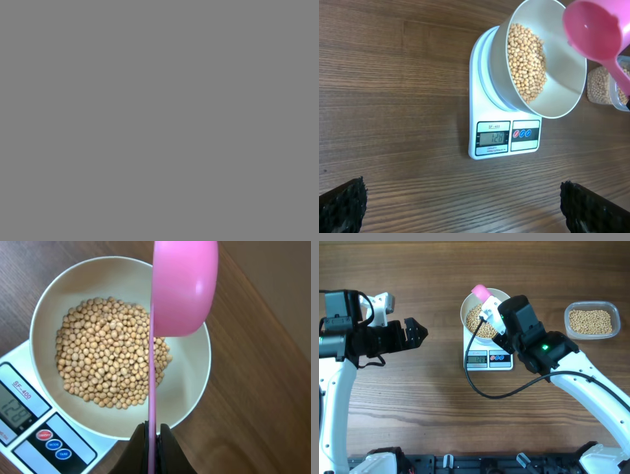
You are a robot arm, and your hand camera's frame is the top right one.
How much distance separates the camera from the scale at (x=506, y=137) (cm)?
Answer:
Maybe 35.9 centimetres.
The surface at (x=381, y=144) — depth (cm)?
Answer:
It's about 27.2 centimetres away.
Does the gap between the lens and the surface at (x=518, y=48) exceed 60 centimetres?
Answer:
No.
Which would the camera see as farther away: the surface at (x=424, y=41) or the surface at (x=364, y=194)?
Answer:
The surface at (x=424, y=41), by depth.
